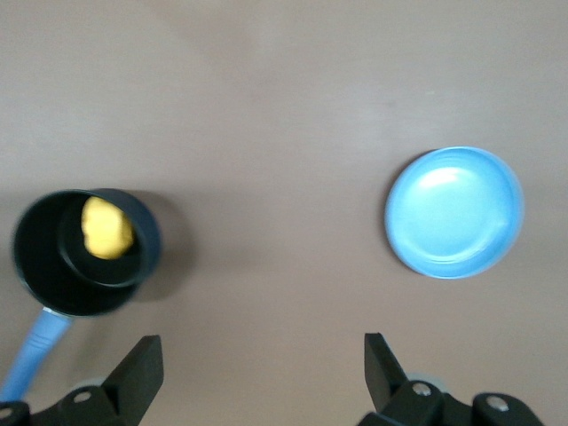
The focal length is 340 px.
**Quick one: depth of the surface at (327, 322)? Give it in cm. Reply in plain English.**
The estimated depth of the surface at (327, 322) from the camera is 54.7 cm.

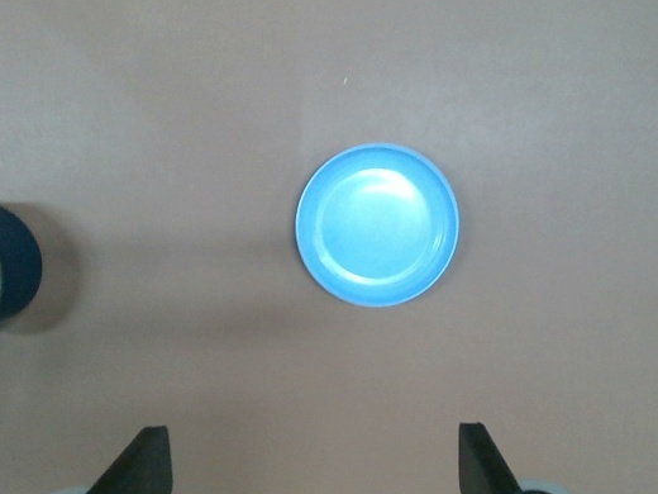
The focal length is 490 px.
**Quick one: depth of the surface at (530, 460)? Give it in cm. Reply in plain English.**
The estimated depth of the surface at (530, 460) from the camera is 64.6 cm.

